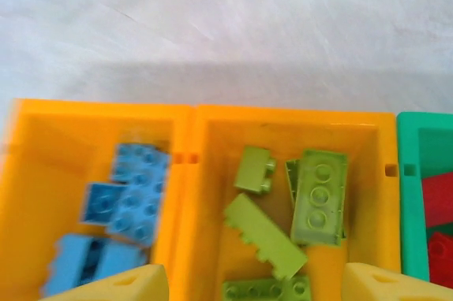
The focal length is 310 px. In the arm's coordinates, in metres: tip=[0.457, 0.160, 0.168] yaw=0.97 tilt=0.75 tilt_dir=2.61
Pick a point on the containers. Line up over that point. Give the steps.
Containers: at (285, 114)
Where the gripper would land: (266, 265)
Offset right in the picture ≈ 0.016 m
Offset up in the picture ≈ 0.088 m
Picture right, in the arm's axes = (cos(yaw), sin(yaw)) = (cos(0.97), sin(0.97)) = (0.565, 0.825)
Picture up, in the arm's axes = (-sin(yaw), cos(yaw)) = (-0.825, 0.565)
Move = offset right · picture right + offset up · picture up = 0.016 · (0.565, 0.825) + 0.088 · (-0.825, 0.565) = (-0.064, 0.063) m
Goal = tip + move = (0.457, 0.160) + (-0.064, 0.063) = (0.393, 0.223) m
Length of the move = √((-0.064)² + 0.063²) = 0.090 m
Lined up already (within 0.02 m)? 0.090 ≥ 0.02, so no
